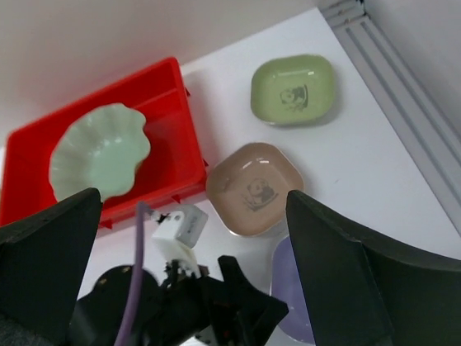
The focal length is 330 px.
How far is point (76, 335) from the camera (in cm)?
24.2
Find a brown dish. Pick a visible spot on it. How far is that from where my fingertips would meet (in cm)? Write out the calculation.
Where the fingertips would meet: pixel (191, 197), depth ≈ 14.9 cm
Brown dish: pixel (249, 186), depth ≈ 55.8 cm
Forward = object depth - fingertip depth = 55.8 - 14.9 = 40.9 cm
Right of the fingertips ≈ 8.3 cm
Down from the fingertips ≈ 3.4 cm
Total distance = √(forward² + right² + down²) = √(40.9² + 8.3² + 3.4²) = 41.9 cm
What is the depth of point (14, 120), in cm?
77.6
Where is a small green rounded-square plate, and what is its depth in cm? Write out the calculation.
Pixel: (293, 87)
Opposite edges: (251, 92), (334, 87)
Apparent size = √((334 - 251)² + (92 - 87)²) = 83 px
Physical size ≈ 14.6 cm
Depth = focal length × physical size / apparent size = 330 × 14.6 / 83 = 58.0 cm
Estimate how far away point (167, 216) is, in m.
0.363
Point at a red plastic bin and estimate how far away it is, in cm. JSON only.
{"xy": [172, 174], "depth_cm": 62.1}
